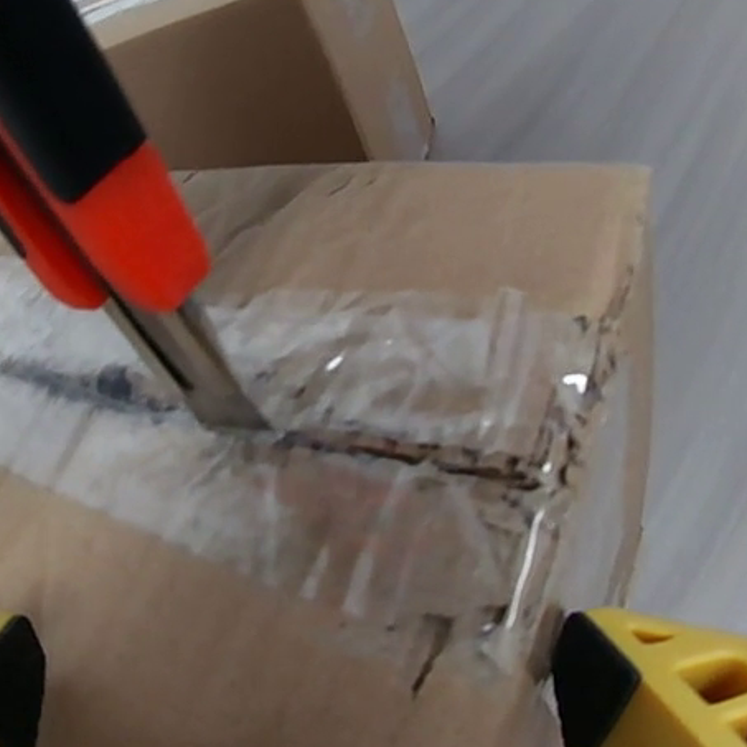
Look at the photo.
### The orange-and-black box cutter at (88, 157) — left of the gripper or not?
Yes.

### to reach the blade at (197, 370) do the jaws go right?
No.

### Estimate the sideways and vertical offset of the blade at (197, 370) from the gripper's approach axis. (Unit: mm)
16 millimeters to the left, then 32 millimeters up.

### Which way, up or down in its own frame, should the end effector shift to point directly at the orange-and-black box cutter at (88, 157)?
Up.

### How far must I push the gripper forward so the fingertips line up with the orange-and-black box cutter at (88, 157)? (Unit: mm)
14 millimeters.

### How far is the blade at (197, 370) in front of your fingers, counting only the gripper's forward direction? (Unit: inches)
1.1 inches.

